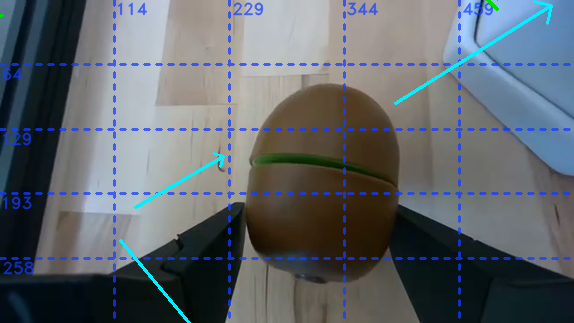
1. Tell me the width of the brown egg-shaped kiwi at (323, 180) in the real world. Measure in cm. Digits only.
4.8
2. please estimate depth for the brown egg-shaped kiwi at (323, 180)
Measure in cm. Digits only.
8.2
